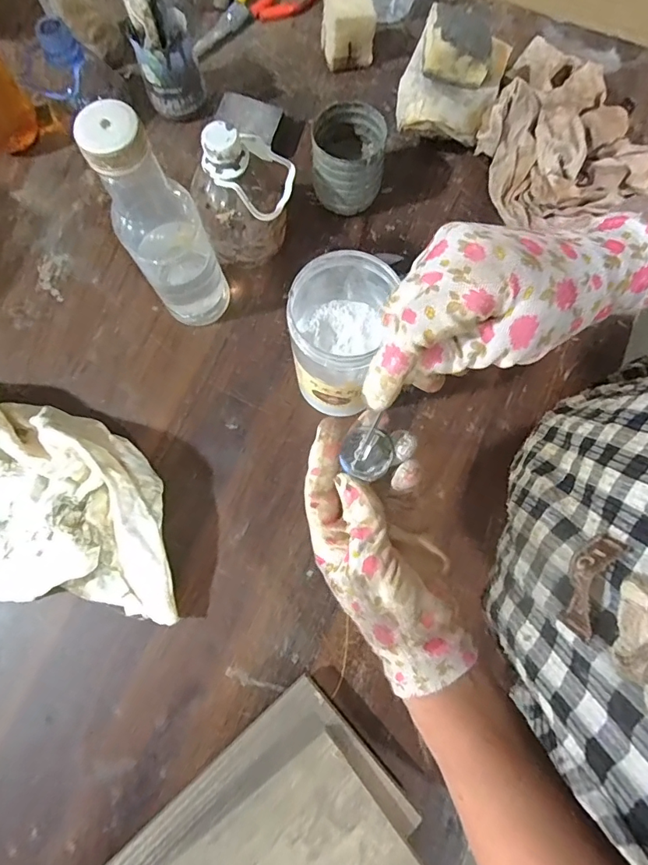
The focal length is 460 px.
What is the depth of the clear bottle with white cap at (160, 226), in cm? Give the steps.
Edges: (82, 108), (220, 318)
Physical size ≈ 20.5 cm
Apparent size = √((220 - 82)² + (318 - 108)²) = 251 px
Depth = focal length · physical size / apparent size = 460 · 20.5 / 251 = 37.6 cm
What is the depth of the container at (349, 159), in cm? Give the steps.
Edges: (347, 101), (347, 217)
Physical size ≈ 11.7 cm
Apparent size = 217 - 101 = 116 px
Depth = focal length · physical size / apparent size = 460 · 11.7 / 116 = 46.4 cm
